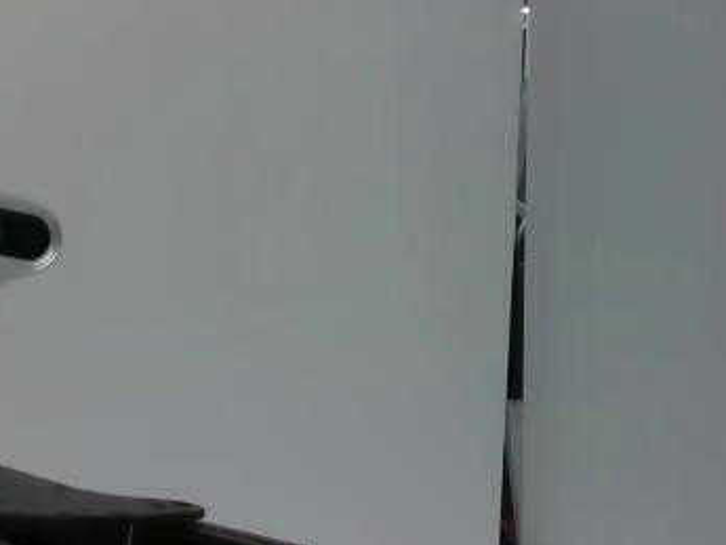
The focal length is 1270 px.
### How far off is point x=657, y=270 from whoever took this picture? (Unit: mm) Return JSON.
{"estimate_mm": 824}

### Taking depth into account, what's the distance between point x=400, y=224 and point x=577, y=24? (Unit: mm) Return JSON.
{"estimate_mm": 188}

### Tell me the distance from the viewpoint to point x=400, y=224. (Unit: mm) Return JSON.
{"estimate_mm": 904}

